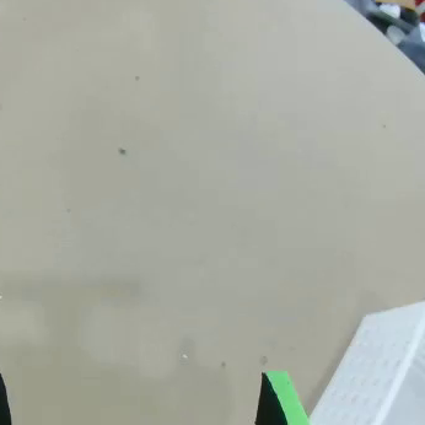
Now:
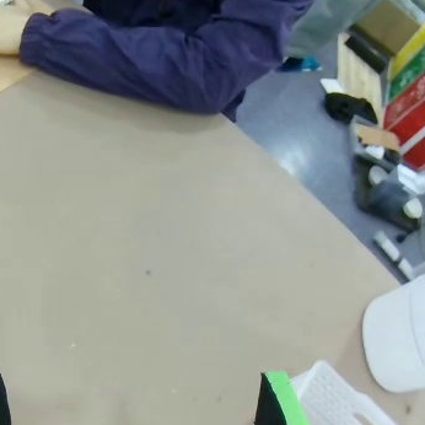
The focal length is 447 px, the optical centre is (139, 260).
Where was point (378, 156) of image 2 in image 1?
[395, 15]
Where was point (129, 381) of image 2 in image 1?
[104, 347]
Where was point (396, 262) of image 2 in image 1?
hidden
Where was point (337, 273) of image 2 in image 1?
[419, 135]
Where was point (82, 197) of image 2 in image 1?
out of view
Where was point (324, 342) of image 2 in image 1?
[415, 243]
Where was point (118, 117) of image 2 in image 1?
out of view
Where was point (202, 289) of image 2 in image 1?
[219, 167]
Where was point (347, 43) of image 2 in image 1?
out of view
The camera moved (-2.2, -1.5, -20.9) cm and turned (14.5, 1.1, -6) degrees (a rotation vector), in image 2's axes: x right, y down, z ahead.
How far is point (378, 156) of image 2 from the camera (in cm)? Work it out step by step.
Same point in image 1: (395, 15)
Lens distortion: too large to triangulate
Estimated depth ≈ 178.4 cm
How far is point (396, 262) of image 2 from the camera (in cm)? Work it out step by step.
Same point in image 1: hidden, so can't triangulate
Estimated depth ≈ 168.6 cm
